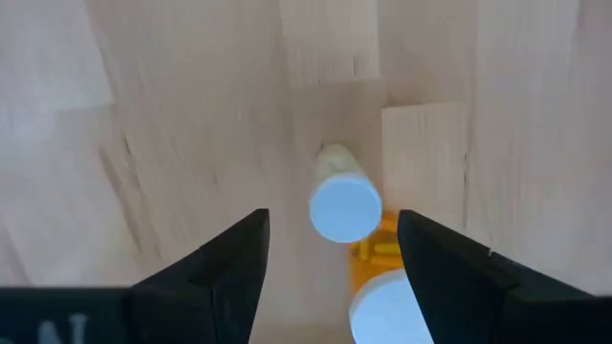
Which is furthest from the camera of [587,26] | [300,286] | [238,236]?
[300,286]

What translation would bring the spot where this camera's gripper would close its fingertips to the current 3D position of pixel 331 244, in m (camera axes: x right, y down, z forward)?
(0.005, 0.027, 0.076)

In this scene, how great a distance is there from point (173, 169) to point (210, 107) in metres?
0.043

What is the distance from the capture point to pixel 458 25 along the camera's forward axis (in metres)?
0.147

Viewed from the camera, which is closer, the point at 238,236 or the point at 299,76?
the point at 238,236

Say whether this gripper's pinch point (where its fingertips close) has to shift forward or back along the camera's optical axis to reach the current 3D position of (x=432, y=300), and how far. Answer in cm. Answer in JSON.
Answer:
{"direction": "back", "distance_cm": 2.7}

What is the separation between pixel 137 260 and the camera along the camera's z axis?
0.637 feet

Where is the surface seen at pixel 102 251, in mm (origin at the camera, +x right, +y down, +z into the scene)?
(-129, 53, 193)

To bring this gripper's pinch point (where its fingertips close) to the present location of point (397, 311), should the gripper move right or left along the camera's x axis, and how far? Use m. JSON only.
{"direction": "right", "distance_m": 0.024}

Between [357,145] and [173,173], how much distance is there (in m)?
0.104

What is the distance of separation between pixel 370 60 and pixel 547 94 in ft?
0.302

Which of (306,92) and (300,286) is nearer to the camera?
(306,92)

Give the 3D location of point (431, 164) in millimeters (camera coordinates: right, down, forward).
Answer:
(69, -2, 168)

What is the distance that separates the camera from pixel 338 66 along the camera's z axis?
154mm

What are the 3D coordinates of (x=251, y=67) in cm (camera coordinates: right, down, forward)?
(-2.7, -5.1, 15.6)

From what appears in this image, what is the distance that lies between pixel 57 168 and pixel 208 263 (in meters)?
0.168

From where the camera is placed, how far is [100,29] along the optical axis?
0.502 ft

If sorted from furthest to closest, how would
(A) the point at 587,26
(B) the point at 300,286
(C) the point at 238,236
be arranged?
(B) the point at 300,286 → (A) the point at 587,26 → (C) the point at 238,236

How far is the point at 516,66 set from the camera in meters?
0.151

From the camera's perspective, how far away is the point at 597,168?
0.165 metres

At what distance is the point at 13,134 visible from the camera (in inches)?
6.77

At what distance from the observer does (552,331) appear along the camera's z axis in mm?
48

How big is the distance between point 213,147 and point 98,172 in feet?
0.233

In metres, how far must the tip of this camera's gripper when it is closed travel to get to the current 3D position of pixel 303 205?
0.070

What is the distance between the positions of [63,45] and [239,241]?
0.157m

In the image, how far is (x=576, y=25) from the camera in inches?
5.69

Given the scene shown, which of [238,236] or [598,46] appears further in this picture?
[598,46]
